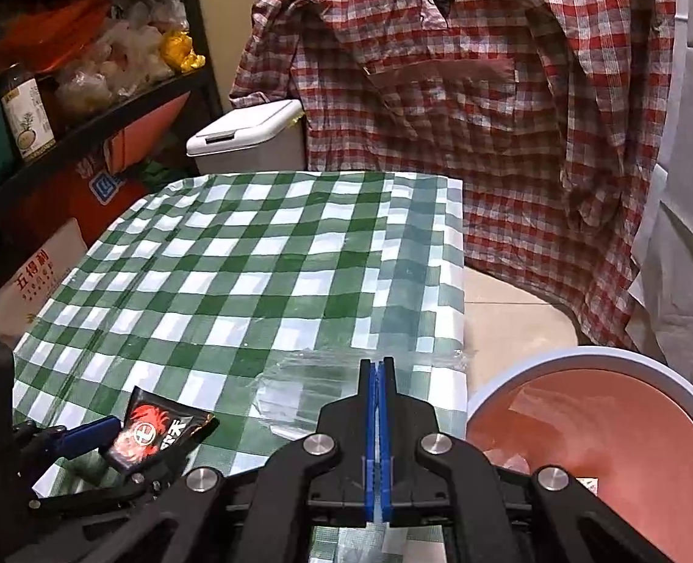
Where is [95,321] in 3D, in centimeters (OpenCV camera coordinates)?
(-26.2, 4.1, 32.5)

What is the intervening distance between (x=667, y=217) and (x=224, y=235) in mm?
509

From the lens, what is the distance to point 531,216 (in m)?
0.612

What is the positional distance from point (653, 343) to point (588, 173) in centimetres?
24.5

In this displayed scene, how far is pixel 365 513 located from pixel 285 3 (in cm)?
80.4

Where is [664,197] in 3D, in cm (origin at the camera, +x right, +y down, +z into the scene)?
(36.2, -9.7, 30.7)

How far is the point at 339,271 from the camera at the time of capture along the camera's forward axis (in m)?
0.326

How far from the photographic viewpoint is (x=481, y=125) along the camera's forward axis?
568 millimetres

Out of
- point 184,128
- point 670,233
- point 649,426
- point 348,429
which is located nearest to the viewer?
point 348,429

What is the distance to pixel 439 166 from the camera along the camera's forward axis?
2.374ft

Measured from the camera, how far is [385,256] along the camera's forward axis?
331 mm

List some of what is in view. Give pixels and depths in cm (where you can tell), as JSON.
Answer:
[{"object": "brown bottle", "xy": [26, 113]}, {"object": "red plaid shirt", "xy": [454, 63], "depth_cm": 52.7}, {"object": "clear plastic wrapper", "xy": [308, 386]}, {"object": "green checked tablecloth", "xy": [253, 271], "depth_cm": 34.9}, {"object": "pink white-rimmed bin", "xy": [606, 466], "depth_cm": 28.3}, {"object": "black shelf", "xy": [88, 124], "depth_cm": 45.7}]

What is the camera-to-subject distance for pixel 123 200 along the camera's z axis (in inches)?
24.73

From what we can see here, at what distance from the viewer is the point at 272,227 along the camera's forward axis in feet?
1.329

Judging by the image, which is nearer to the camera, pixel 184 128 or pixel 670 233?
pixel 670 233

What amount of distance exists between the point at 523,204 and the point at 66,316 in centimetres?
72.0

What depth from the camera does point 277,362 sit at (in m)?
0.260

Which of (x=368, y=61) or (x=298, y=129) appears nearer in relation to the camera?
(x=368, y=61)
